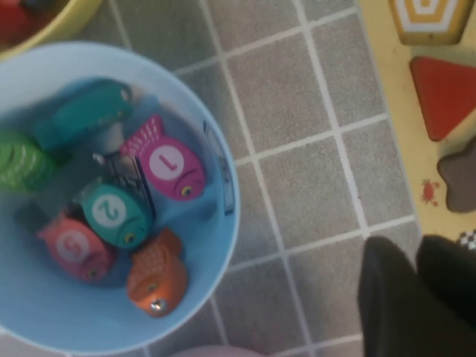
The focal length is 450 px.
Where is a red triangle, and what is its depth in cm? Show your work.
Position in the image: (445, 85)
Edge pixels: (443, 61), (443, 137)
Apparent span = 137 − 61 = 76 px
Actual span ≈ 3.2 cm
Distance from the camera = focal length × actual span ÷ apparent span = 450 × 3.2 ÷ 76 = 18.9 cm
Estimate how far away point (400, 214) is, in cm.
20.6
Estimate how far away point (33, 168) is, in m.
0.187
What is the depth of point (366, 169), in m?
0.204
